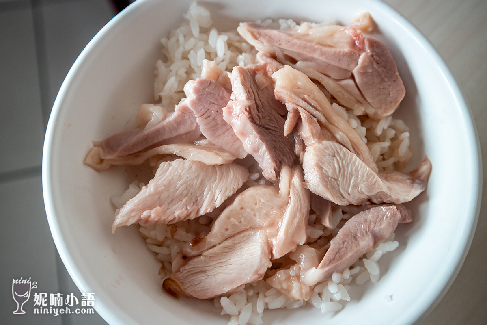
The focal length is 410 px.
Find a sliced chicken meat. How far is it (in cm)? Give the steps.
Pixel: (336, 61)
Opposite edges: (240, 24), (404, 92)
Size in pixels = √((404 - 240)² + (92 - 24)²) = 178 px
Real size ≈ 5.7 cm
Depth = focal length · real size / size in pixels = 410 · 5.7 / 178 = 13.1 cm
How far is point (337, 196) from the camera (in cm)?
12.1
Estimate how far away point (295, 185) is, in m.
0.121
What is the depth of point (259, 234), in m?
0.122
